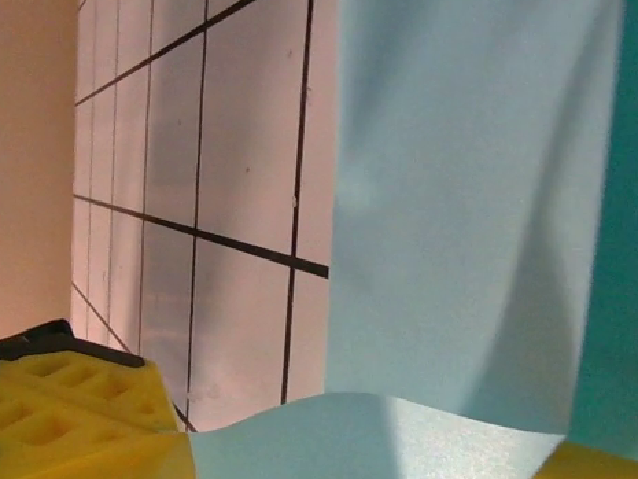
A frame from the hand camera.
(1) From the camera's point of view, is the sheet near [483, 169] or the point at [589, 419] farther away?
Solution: The sheet near [483, 169].
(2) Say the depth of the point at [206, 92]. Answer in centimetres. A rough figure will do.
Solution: 26cm.
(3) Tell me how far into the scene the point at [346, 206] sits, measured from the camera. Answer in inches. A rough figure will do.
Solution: 6in.
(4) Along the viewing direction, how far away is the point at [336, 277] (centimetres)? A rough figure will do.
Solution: 16cm.
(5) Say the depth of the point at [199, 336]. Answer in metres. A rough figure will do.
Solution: 0.27m.
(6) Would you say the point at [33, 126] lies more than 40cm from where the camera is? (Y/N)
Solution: Y.
